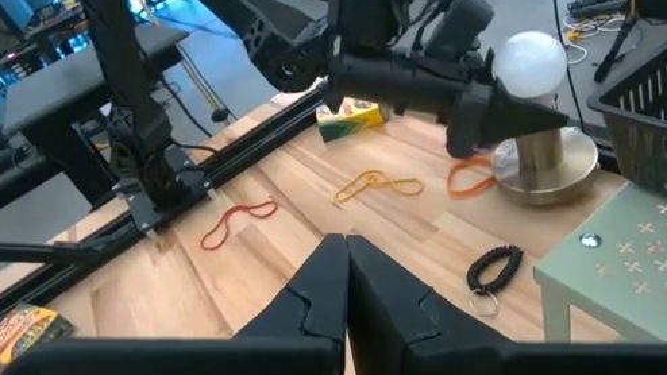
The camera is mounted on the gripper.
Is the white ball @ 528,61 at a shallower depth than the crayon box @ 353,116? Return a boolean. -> true
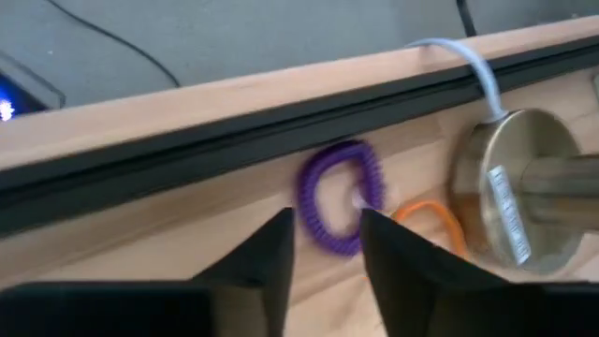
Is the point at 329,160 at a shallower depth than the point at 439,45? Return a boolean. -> true
